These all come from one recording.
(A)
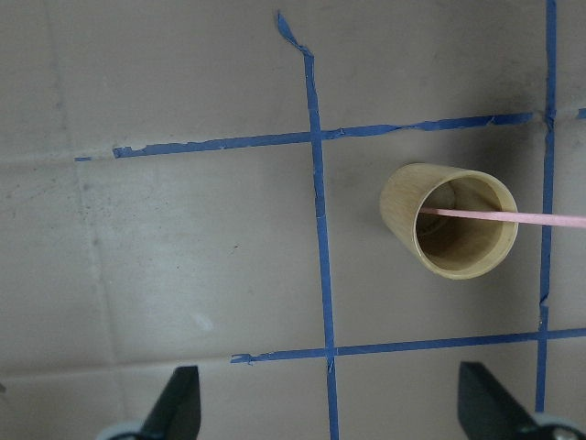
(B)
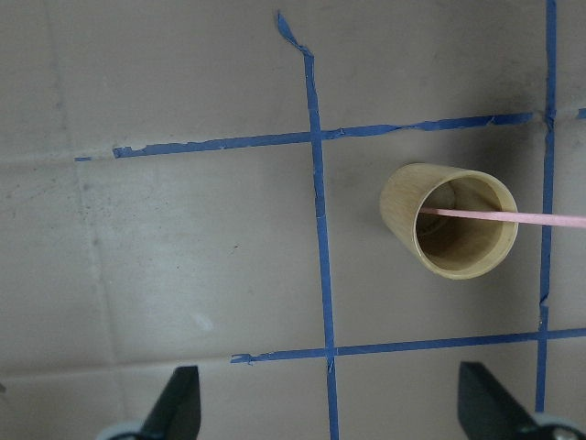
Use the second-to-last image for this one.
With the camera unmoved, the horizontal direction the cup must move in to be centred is left.
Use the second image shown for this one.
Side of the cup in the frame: right.
